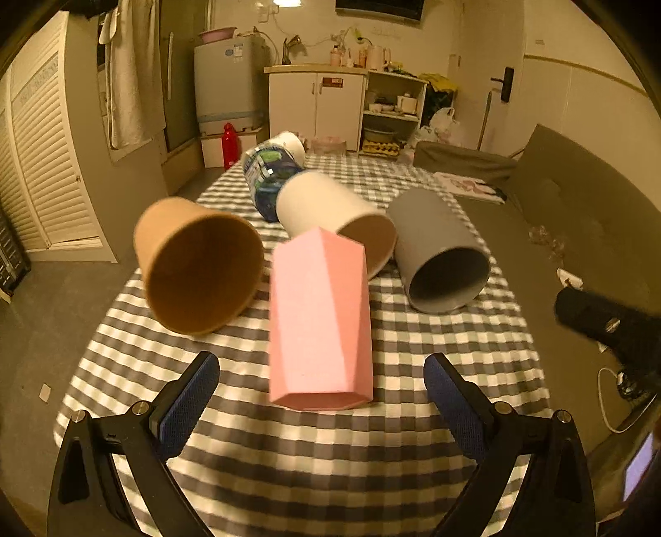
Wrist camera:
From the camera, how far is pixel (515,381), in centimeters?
Roughly 14.1 centimeters.

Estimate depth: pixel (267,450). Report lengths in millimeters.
The camera is 116 millimeters from pixel (267,450).

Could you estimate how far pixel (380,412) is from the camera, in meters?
The camera is 0.136 meters from pixel (380,412).

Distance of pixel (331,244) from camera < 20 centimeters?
Yes

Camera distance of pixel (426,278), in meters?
It's about 0.214 meters away.

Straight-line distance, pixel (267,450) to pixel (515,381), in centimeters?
~18.1 centimeters

